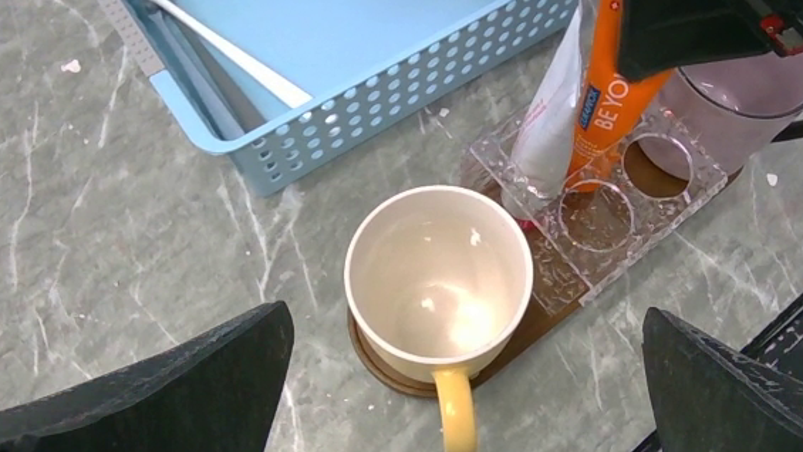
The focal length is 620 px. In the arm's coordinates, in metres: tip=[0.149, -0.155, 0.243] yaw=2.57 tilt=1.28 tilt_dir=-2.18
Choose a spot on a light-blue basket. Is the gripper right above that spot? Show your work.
Light-blue basket: pixel (486, 31)
Where the gripper would land: (441, 393)
Error right in the image ≈ 0.022 m
Error up in the image ≈ 0.238 m
Image right, in the arm's axes = (cos(yaw), sin(yaw)) = (cos(2.57), sin(2.57)) = (-0.841, 0.541)
Image up, in the arm's axes = (-sin(yaw), cos(yaw)) = (-0.541, -0.841)
Move = error right * image right + error up * image up = 0.022 * (-0.841, 0.541) + 0.238 * (-0.541, -0.841) = (-0.147, -0.188) m
Goal = tip + move = (0.149, -0.155) + (-0.147, -0.188) = (0.002, -0.343) m
Length of the move = sqrt((-0.147)^2 + (-0.188)^2) = 0.239 m
Lined up (within 0.02 m)? 0.239 >= 0.02, so no
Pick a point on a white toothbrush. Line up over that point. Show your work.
White toothbrush: pixel (219, 43)
Where the gripper would land: (441, 393)
Error right in the image ≈ -0.157 m
Error up in the image ≈ 0.248 m
Image right, in the arm's axes = (cos(yaw), sin(yaw)) = (cos(2.57), sin(2.57)) = (-0.841, 0.541)
Image up, in the arm's axes = (-sin(yaw), cos(yaw)) = (-0.541, -0.841)
Move = error right * image right + error up * image up = -0.157 * (-0.841, 0.541) + 0.248 * (-0.541, -0.841) = (-0.002, -0.294) m
Goal = tip + move = (0.149, -0.155) + (-0.002, -0.294) = (0.147, -0.449) m
Length of the move = sqrt((-0.002)^2 + (-0.294)^2) = 0.294 m
Lined up before the move (within 0.02 m)? 0.294 >= 0.02, so no
